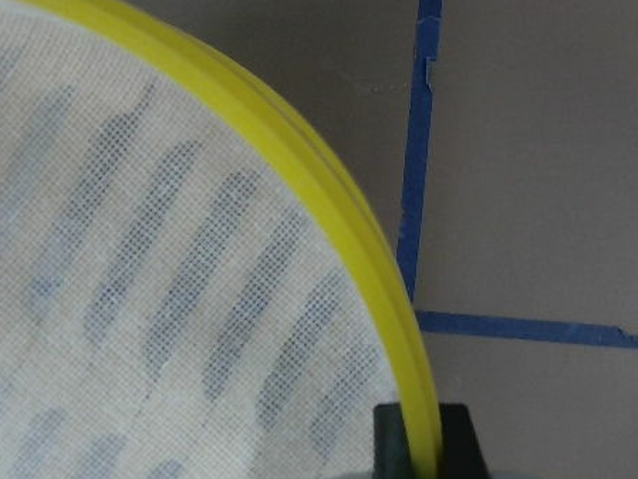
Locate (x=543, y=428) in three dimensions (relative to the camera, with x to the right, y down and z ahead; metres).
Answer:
(0.106, 0.090, 0.309)

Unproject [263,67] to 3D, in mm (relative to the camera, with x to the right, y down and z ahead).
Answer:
(-24, -75, 287)

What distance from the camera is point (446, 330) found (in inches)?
11.96

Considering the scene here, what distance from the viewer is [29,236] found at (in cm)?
16.3

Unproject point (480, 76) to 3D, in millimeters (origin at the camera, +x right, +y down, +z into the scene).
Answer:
(71, -72, 280)

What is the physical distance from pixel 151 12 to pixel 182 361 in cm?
17.9

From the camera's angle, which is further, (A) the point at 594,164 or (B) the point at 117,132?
(A) the point at 594,164

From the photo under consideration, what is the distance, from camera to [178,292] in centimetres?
16.3

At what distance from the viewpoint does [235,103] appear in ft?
0.397

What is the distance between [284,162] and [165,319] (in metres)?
0.062

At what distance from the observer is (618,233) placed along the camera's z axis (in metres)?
0.288

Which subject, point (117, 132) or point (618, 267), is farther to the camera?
point (618, 267)

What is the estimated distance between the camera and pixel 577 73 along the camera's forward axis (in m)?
0.276

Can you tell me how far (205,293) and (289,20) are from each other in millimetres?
161

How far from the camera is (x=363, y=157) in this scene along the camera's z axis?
0.955 ft

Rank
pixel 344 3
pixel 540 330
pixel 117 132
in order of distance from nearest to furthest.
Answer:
pixel 117 132 → pixel 344 3 → pixel 540 330

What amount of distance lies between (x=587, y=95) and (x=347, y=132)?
10.7 centimetres

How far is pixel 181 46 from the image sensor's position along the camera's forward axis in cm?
12.3

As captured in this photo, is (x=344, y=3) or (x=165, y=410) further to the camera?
(x=344, y=3)

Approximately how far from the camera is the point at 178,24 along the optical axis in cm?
28.7

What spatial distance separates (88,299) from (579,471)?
0.824 ft

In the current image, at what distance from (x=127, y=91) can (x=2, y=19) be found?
0.030 m

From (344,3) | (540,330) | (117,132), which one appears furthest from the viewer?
(540,330)
